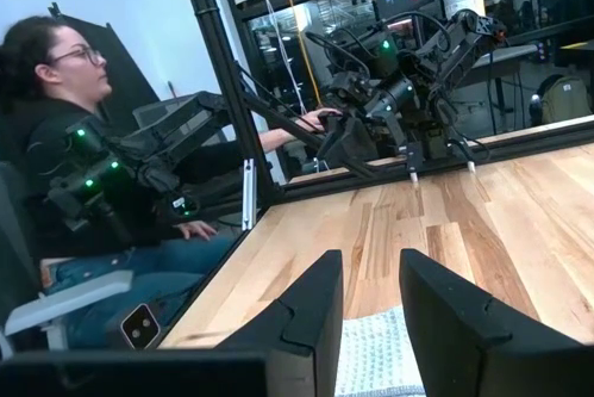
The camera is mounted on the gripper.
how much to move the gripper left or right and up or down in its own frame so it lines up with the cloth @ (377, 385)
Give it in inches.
0.7 in to the right, 7.1 in down
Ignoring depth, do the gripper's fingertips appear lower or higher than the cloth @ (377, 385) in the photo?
higher
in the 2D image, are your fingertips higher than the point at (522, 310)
yes
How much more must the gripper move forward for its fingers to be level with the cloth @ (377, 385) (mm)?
130 mm
